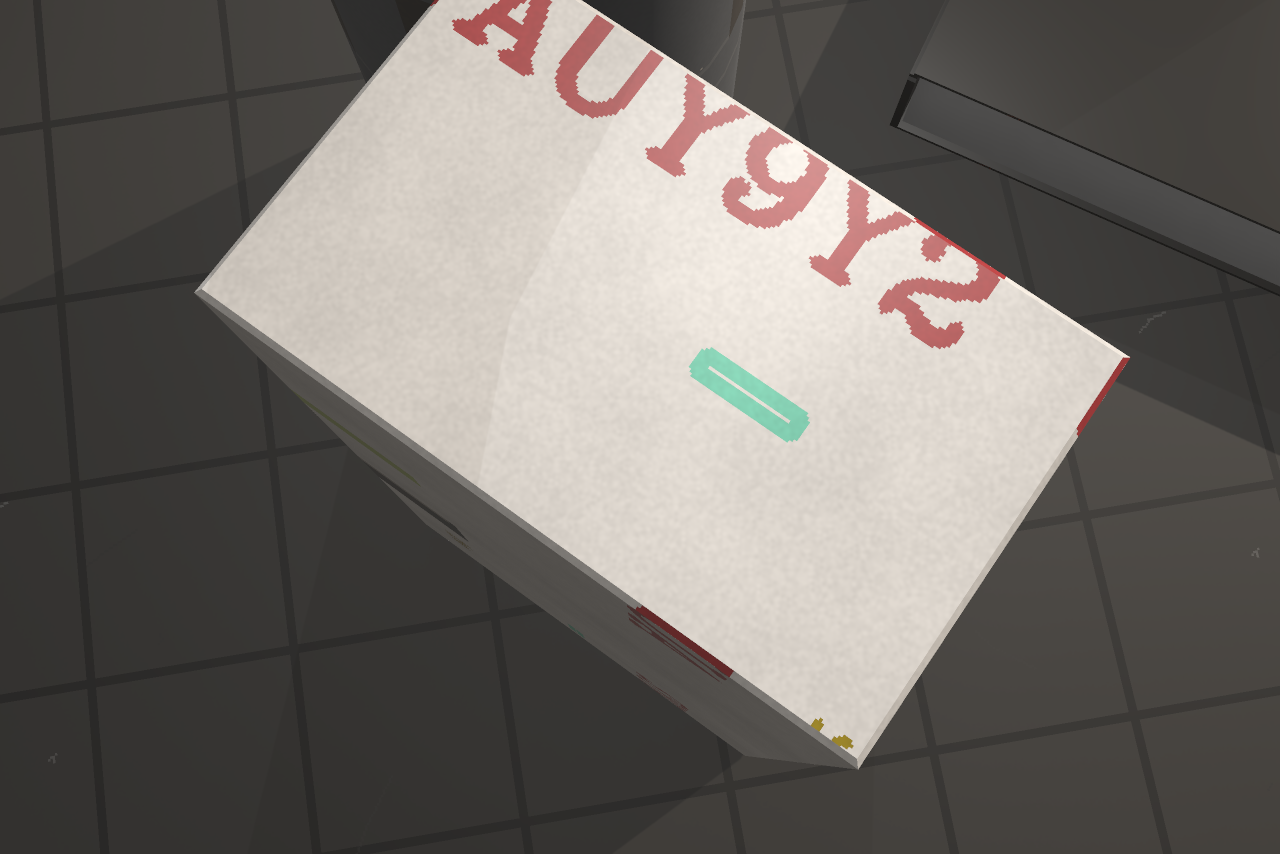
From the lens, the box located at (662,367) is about 158 millimeters away.
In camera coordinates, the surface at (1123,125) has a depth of 321 millimeters.
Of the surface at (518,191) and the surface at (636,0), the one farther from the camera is the surface at (636,0).
